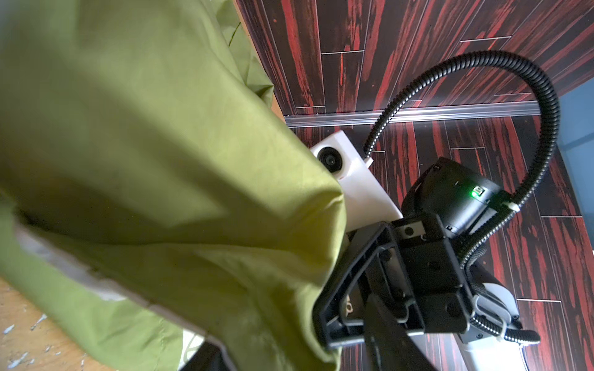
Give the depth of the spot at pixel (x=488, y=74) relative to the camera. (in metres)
0.601 m
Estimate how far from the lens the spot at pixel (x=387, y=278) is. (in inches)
5.4 in
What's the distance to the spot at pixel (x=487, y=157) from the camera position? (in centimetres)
72.1 cm
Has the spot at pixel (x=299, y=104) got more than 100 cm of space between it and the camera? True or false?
False
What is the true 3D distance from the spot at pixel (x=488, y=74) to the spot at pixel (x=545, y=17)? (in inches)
6.4 in
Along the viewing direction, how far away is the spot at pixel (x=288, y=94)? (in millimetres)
707 mm
